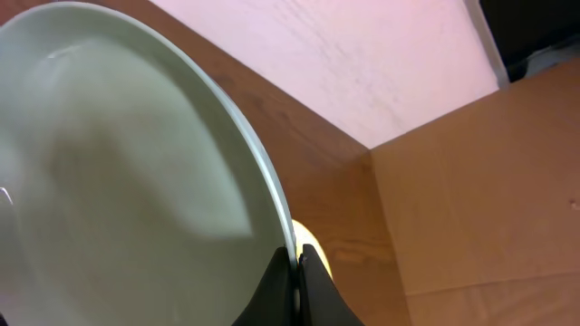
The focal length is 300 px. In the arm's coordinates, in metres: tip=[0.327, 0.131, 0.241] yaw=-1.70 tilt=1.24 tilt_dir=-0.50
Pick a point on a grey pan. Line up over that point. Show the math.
Grey pan: at (146, 222)
Where the gripper would land: (200, 294)
Error right in the image: about -0.028 m
Error up in the image: about 0.028 m
Image right, in the arm's axes = (cos(yaw), sin(yaw)) = (cos(-1.70), sin(-1.70)) = (-0.129, -0.992)
Image up, in the arm's axes = (-sin(yaw), cos(yaw)) = (0.992, -0.129)
Move = error right * image right + error up * image up = -0.028 * (-0.129, -0.992) + 0.028 * (0.992, -0.129) = (0.031, 0.024) m
Goal = tip + move = (0.327, 0.131) + (0.031, 0.024) = (0.358, 0.155) m
Length of the move = sqrt(0.031^2 + 0.024^2) = 0.039 m
Already lined up (within 0.02 m)? 0.039 >= 0.02, so no
